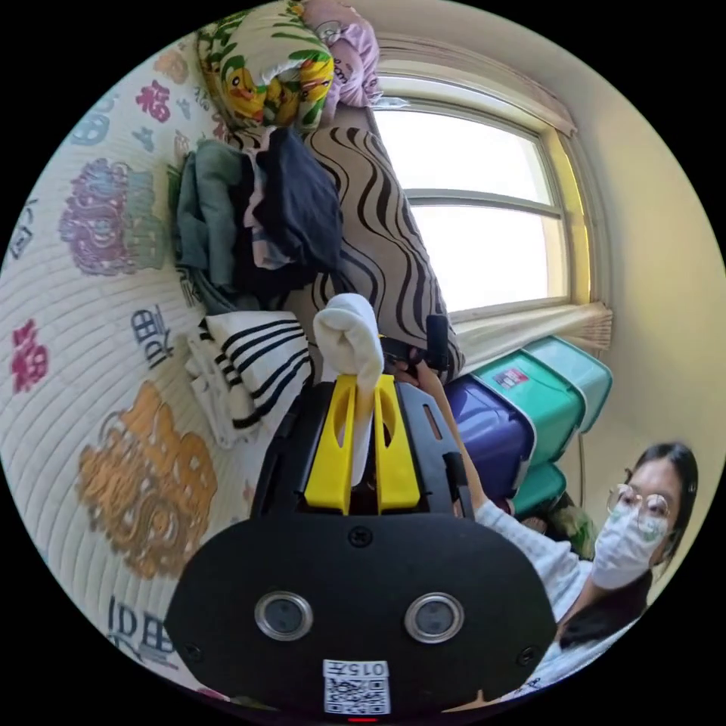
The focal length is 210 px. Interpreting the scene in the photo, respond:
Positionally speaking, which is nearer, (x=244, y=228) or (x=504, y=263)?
(x=244, y=228)

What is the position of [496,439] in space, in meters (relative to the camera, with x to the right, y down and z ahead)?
(0.378, 0.198, 0.523)

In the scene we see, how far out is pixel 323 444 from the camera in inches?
3.12

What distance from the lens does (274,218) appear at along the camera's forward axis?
23.0 cm

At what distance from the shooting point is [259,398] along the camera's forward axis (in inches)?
8.52

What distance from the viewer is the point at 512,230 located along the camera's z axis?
962 mm

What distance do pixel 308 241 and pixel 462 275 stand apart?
42.51 inches

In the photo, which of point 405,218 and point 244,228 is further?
point 405,218

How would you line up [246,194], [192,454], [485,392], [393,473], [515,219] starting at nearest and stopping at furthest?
[393,473]
[192,454]
[246,194]
[485,392]
[515,219]

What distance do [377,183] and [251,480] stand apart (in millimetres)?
790

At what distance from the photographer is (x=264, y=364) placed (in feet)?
0.786

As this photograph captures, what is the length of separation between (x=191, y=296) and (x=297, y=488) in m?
0.326

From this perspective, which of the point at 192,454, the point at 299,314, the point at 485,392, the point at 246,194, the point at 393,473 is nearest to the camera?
the point at 393,473

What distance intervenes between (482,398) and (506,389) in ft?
0.334

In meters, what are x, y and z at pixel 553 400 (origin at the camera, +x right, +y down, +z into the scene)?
(0.624, 0.099, 0.534)

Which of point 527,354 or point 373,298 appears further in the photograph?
point 527,354

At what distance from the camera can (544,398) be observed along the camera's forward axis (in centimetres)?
55.5

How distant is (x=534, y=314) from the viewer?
36.83 inches

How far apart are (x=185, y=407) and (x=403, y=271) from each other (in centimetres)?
60.1

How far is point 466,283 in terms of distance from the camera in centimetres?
109.7

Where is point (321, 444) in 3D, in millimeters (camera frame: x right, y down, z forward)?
(-17, 29, 79)

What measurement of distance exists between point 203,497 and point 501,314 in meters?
1.458

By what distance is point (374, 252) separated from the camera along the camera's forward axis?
21.21 inches
